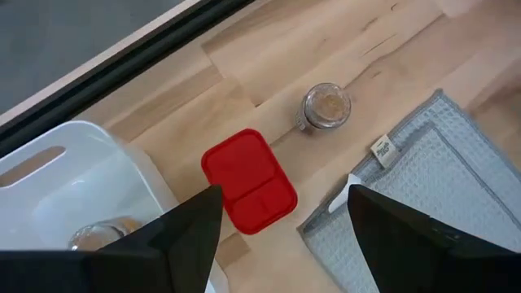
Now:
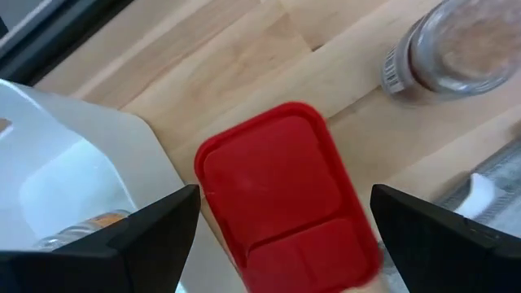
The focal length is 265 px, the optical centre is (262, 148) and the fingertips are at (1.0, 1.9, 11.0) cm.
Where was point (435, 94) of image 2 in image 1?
[319, 129]
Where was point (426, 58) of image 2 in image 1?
[310, 111]
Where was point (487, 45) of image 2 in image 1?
[332, 106]
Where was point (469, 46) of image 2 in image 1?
[325, 106]
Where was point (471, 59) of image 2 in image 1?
[327, 112]
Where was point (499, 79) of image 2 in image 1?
[341, 121]
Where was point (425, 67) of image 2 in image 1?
[310, 116]
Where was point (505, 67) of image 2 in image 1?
[341, 116]
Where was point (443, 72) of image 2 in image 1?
[318, 118]
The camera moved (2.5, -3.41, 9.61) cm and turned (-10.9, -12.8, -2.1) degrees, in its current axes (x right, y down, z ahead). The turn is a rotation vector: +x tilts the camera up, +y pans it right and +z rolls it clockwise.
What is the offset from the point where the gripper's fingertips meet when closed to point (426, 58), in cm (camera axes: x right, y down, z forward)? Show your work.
Match in image 1: (310, 111)
Lens distortion: too large to triangulate
Depth ~ 10.2 cm
Right of the camera = (x - centre x) * depth / focal length = (426 - 262) * 10.2 / 265 = 6.3 cm
Down from the camera = (y - centre y) * depth / focal length = (58 - 148) * 10.2 / 265 = -3.5 cm
Offset = (right, down, depth) - fingertips = (6.3, -3.5, 10.2) - (1.0, 1.9, 11.0) = (5.3, -5.4, -0.8) cm
Would the fingertips close on that exact spot? no
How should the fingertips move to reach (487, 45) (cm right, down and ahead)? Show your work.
Match in image 1: (332, 106)
Lens distortion: small
With the camera's turn undone = (332, 106) rotated by (10.9, 12.8, 2.1) degrees = (409, 49)
Disparity in x = 409 - 487 = -78 px
Pixels from centre = 409 - 262 = 147 px
Depth = (focal length * move right - pixels from centre * move ahead) / disparity = (265 * 2.5 - 147 * 9.61) / (-78) = (662.5 - 1412.67) / (-78) = -750.17 / (-78) = 9.6 cm
Right of the camera = (x - centre x) * depth / focal length = (487 - 262) * 9.6 / 265 = 8.2 cm
Down from the camera = (y - centre y) * depth / focal length = (45 - 148) * 9.6 / 265 = -3.7 cm
Offset = (right, down, depth) - fingertips = (8.2, -3.7, 9.6) - (1.0, 1.9, 11.0) = (7.2, -5.6, -1.4) cm
Would the fingertips close on that exact spot? no
